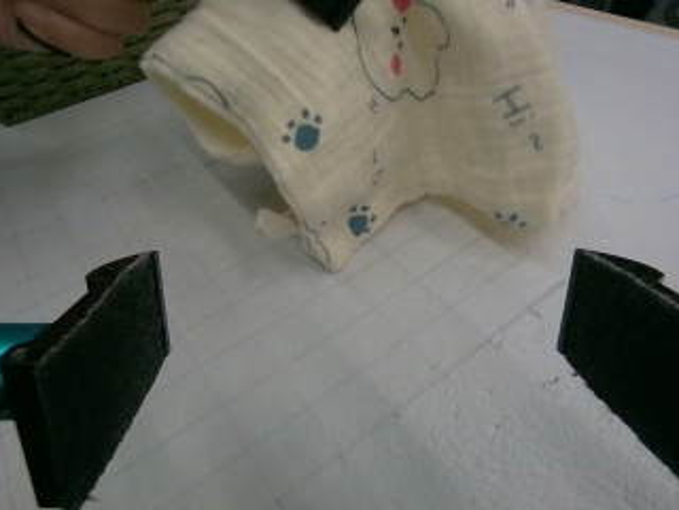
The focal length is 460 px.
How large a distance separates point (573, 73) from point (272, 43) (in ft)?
0.82

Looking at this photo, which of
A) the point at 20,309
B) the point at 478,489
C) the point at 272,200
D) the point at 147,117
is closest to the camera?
the point at 478,489

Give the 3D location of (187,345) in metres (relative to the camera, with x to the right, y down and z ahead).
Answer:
(-0.062, 0.037, 0.184)

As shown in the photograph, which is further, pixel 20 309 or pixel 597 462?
pixel 20 309

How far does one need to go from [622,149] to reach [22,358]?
0.29 m

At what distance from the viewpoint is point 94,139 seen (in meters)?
0.30

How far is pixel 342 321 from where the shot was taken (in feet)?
0.62

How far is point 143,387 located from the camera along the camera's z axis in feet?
0.28

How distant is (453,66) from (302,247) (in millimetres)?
102

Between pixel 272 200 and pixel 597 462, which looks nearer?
pixel 597 462

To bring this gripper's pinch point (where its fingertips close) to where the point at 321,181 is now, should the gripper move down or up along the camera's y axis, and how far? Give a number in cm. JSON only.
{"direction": "up", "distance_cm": 3.6}

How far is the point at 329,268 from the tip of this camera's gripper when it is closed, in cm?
9.5

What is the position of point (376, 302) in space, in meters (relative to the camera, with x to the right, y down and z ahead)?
(0.015, 0.020, 0.196)

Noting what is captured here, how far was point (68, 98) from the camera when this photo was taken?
339 millimetres

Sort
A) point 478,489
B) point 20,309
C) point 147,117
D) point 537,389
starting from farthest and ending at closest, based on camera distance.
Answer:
1. point 147,117
2. point 20,309
3. point 537,389
4. point 478,489

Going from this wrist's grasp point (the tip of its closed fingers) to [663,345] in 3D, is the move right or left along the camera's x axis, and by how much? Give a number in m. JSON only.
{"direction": "right", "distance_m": 0.048}

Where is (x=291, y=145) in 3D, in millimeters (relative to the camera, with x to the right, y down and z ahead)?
(-19, -43, 180)

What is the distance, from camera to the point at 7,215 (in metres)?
0.25

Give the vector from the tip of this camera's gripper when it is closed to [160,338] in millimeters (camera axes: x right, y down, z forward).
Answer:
(-40, 11, -17)

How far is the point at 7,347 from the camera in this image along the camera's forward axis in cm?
6.9

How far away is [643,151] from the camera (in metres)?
0.26

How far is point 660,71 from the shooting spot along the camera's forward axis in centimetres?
32.3

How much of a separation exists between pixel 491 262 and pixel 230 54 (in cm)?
13.8

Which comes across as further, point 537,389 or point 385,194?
point 385,194

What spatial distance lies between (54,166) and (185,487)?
233mm

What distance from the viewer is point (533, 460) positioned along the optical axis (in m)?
0.15

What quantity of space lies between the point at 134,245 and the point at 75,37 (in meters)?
0.10
